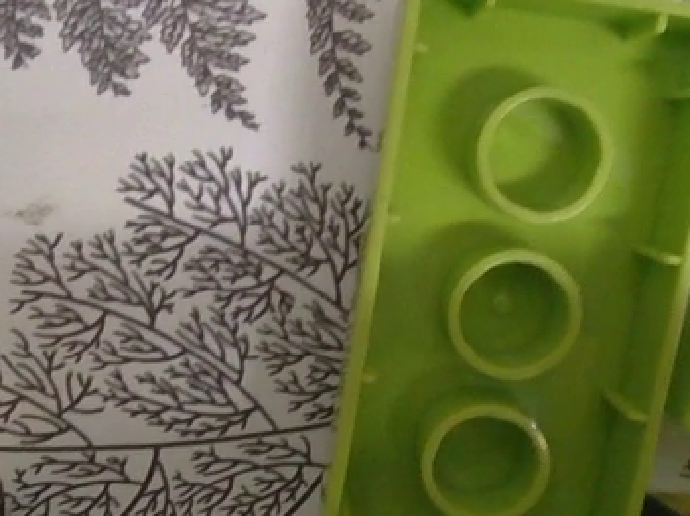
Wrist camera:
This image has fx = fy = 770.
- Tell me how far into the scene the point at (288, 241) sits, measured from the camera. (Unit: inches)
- 3.5in
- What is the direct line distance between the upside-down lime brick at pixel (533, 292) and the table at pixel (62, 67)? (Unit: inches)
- 2.3in
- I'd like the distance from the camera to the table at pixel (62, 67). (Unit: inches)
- 3.3in
